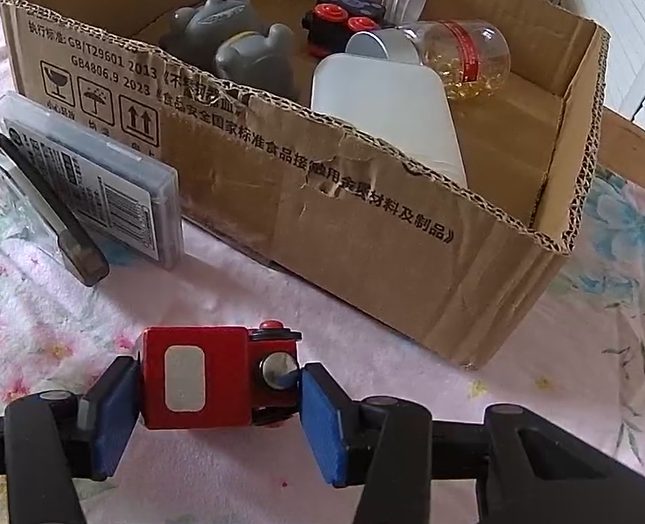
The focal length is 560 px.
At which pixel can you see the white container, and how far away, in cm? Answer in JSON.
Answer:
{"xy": [386, 114], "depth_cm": 22.7}

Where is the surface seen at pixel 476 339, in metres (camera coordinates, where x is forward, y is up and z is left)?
(0.203, -0.028, -0.057)

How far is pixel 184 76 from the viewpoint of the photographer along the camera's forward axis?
18.9 cm

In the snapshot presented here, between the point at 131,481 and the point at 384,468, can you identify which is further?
the point at 131,481

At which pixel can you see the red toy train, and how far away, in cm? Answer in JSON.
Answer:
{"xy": [217, 377], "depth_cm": 13.8}

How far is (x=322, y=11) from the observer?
0.305m

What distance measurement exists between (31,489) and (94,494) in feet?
0.394

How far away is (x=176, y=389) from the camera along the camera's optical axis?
0.135m

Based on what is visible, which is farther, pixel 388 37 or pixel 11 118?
pixel 388 37

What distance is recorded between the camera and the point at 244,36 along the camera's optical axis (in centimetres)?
25.0

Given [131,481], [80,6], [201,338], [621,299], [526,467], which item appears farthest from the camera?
[621,299]

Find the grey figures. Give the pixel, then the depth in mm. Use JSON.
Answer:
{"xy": [233, 45], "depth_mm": 247}

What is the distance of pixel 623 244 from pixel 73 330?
287mm

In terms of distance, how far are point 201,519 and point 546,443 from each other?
0.125 metres

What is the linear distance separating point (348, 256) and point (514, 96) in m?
0.207

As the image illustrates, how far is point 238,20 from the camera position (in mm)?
255

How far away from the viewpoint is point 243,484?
0.592 ft

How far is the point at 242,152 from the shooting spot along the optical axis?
0.199 metres

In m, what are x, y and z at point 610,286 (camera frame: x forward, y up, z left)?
(0.274, -0.014, -0.153)

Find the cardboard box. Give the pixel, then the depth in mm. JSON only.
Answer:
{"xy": [394, 206], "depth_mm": 183}

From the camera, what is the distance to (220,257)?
235 mm
